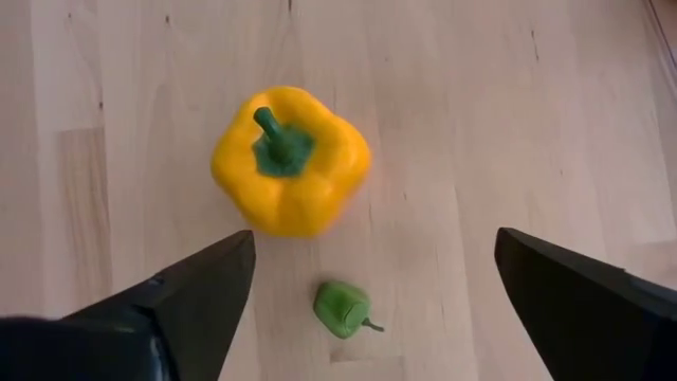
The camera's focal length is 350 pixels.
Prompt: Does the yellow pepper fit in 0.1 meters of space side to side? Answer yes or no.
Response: yes

